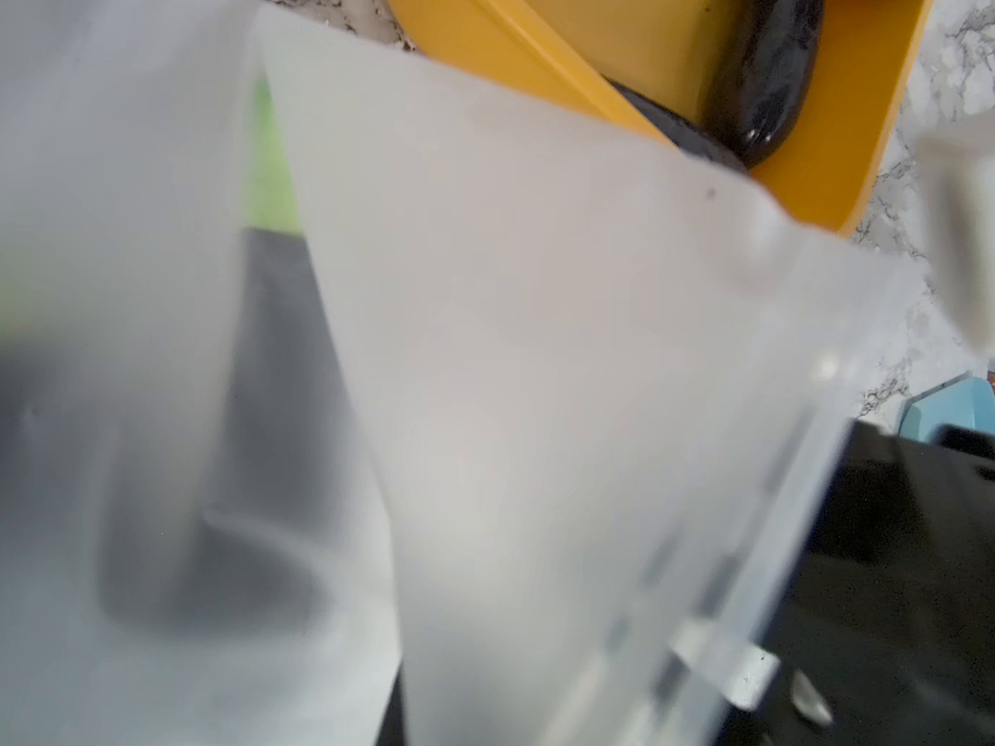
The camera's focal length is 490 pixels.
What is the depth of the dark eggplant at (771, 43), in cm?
23.3
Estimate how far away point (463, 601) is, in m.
0.095
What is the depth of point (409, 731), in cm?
6.8
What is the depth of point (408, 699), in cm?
7.3
